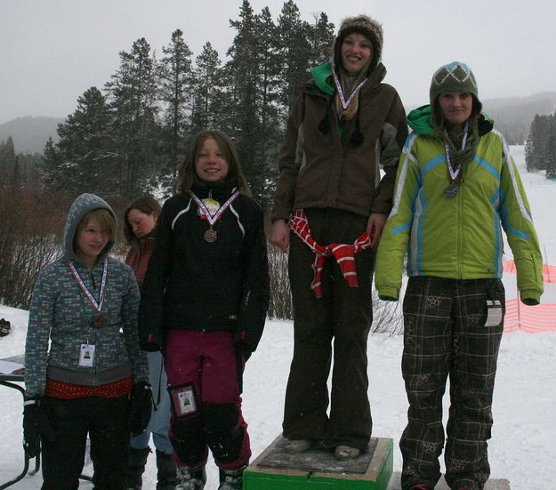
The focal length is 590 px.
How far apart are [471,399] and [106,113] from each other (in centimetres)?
3564

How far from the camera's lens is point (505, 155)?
2.91m

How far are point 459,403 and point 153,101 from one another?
37097mm

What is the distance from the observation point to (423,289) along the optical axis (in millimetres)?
2863

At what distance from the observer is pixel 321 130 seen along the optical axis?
3107 mm

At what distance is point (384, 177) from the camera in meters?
3.08

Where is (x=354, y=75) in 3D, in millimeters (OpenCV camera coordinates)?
(414, -919, 3178)

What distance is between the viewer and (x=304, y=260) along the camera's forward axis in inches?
121

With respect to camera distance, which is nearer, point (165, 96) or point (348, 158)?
point (348, 158)

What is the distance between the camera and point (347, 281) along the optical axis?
2.94 meters

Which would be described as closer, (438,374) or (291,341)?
(438,374)

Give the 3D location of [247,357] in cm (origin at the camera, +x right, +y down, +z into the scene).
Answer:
(-16, 59, 310)

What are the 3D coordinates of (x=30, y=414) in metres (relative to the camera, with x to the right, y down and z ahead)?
(-1.21, 0.83, 2.88)

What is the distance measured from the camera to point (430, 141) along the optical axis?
2.90 meters

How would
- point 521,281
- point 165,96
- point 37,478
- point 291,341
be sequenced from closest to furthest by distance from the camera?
1. point 521,281
2. point 37,478
3. point 291,341
4. point 165,96

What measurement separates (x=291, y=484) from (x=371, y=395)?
167 inches

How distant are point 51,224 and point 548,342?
9370mm

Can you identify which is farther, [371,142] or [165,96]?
[165,96]

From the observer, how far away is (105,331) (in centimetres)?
316

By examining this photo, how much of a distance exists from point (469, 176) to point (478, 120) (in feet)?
1.03

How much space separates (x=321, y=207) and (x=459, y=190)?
2.23 feet

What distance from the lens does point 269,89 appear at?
29062 millimetres

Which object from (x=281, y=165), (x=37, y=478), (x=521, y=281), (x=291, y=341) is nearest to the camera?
(x=521, y=281)
